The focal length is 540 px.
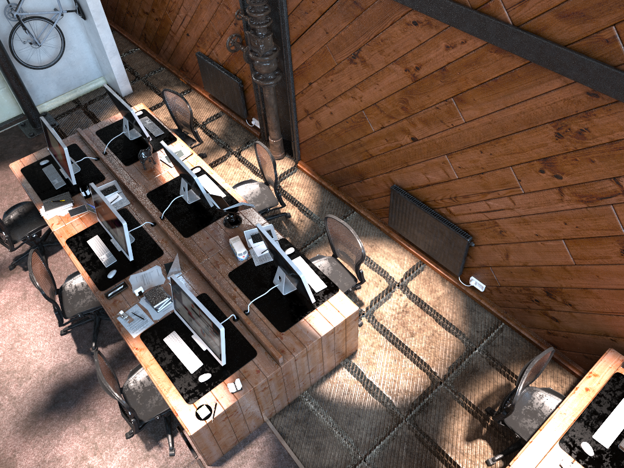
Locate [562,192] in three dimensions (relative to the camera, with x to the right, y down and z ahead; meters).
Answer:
(1.89, -0.31, 4.07)

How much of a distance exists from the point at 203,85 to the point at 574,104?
220 inches

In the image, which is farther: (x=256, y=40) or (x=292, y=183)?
(x=292, y=183)

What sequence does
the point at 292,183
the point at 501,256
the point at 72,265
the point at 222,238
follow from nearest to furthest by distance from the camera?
the point at 501,256
the point at 222,238
the point at 72,265
the point at 292,183

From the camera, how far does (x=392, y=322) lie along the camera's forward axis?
5505 mm

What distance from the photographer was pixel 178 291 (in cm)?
440

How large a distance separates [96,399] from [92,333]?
2.27ft

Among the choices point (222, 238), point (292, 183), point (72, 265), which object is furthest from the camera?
point (292, 183)

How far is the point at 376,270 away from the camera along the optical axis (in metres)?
5.92

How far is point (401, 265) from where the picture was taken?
235 inches

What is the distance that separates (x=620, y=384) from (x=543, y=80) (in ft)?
7.91

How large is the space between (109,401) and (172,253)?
4.92ft

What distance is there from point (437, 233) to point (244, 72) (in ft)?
10.9

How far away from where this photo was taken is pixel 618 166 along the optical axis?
11.8ft

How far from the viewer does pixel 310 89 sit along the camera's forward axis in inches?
234

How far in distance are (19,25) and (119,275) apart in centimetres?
423

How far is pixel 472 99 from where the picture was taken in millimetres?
4243

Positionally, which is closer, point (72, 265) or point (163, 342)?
point (163, 342)

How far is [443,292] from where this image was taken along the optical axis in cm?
570

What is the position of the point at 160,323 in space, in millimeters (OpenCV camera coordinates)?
(-1332, 791, 4754)

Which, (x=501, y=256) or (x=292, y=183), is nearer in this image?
(x=501, y=256)

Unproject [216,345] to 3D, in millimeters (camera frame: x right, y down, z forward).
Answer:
(-758, 884, 4270)

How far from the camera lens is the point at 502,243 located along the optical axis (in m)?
4.90
